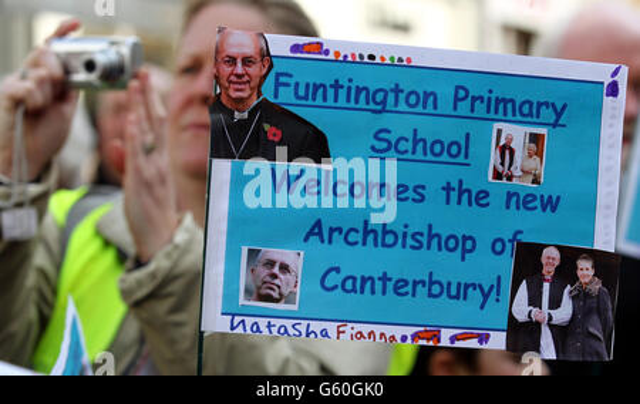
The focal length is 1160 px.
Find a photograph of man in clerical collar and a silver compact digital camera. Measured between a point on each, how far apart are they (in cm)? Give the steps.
Photograph of man in clerical collar: pixel (253, 108), depth: about 102.2 cm
Silver compact digital camera: pixel (98, 60), depth: about 134.4 cm
Gap in the image plane: about 21.5 cm
Depth gap = 134.4 - 102.2 = 32.2 cm
Straight-line distance = sqrt(gap in the image plane^2 + depth gap^2) = sqrt(21.5^2 + 32.2^2) = 38.7 cm
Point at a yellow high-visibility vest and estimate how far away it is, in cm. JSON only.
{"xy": [83, 283], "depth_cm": 143.9}
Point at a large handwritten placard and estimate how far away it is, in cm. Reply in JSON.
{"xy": [410, 192], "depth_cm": 103.7}
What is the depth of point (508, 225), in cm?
104.5
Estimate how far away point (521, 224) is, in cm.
104.3
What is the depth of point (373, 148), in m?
1.03
